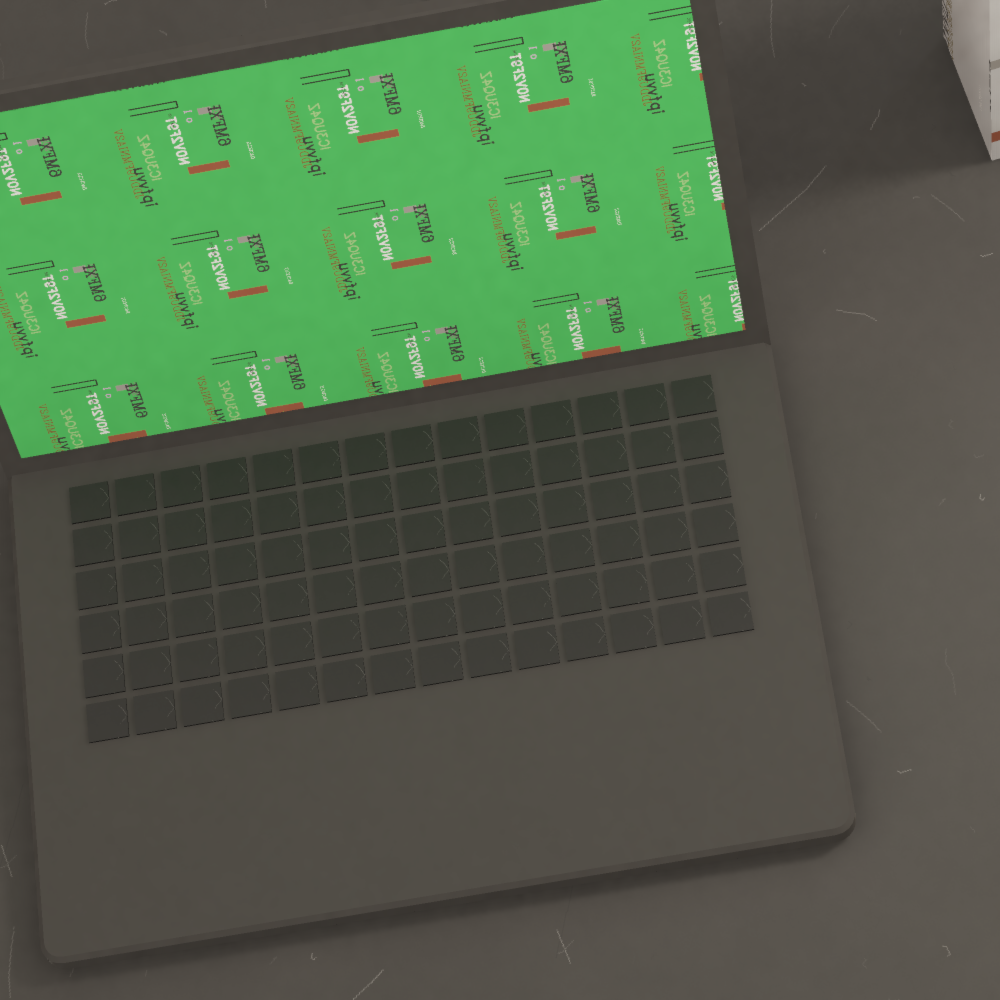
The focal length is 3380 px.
Operator: How far would I have to move to get from the surface at (603,815) to the surface at (127,776) in a straight line?
Options: 0.33 metres | 0.19 metres
Robot: 0.19 metres
Operator: i need the depth for the surface at (264,347)
Options: 0.42 metres | 0.74 metres | 1.33 metres
Robot: 1.33 metres
Operator: Kindly provide the distance between the surface at (264,347) and the surface at (457,973).
Options: 0.62 metres | 0.40 metres | 0.26 metres | 0.17 metres
Robot: 0.26 metres
Operator: How far apart are the surface at (308,907) and the surface at (929,782) in real space, point to point?
Options: 0.02 metres | 0.05 metres | 0.24 metres | 0.11 metres
Robot: 0.24 metres
Operator: Find the distance between the surface at (127,776) and the camera.
Options: 0.70 metres | 1.31 metres
Robot: 1.31 metres
